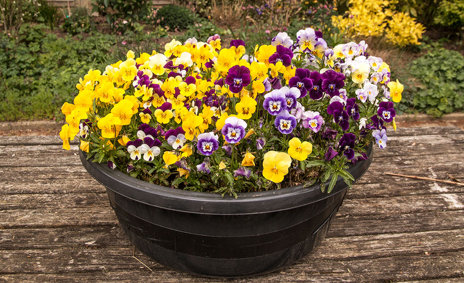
Across, is the pansy at (276, 165) bigger than 0.06 metres? Reply YES or NO. Answer: NO
What's the real length of the planter rim, longest dimension? Use m. Answer: 0.421 metres
Tell me the distance from the camera to the pansy at (276, 165). Use m. Answer: 0.766 metres
